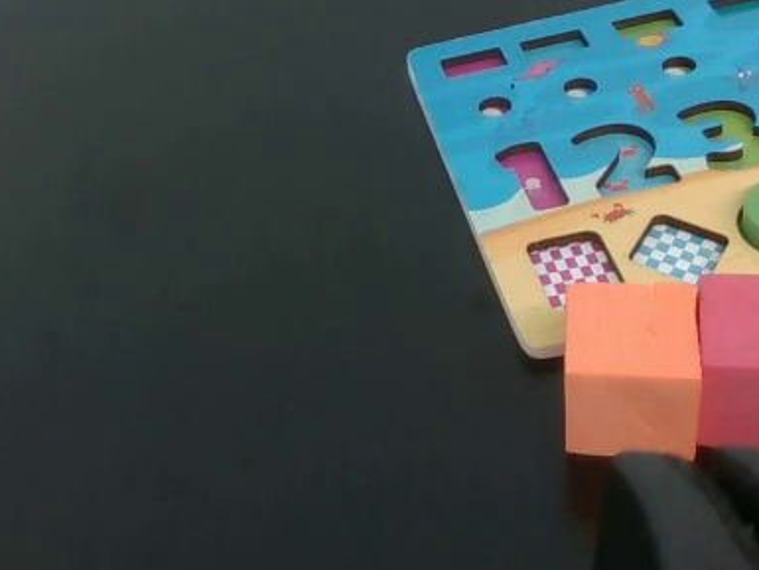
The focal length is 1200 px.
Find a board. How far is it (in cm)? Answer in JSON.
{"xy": [610, 133], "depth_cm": 44.8}
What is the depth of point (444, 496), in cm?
34.0
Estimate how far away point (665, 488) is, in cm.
10.3
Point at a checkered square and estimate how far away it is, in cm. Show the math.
Pixel: (578, 261)
Edge pixels: (541, 280), (606, 250)
Apparent span = sqrt((606 - 541)**2 + (280 - 250)**2) = 72 px
Physical span ~ 2.5 cm
Depth = focal length * physical span / apparent span = 1200 * 2.5 / 72 = 41.7 cm
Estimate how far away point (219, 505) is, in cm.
35.0
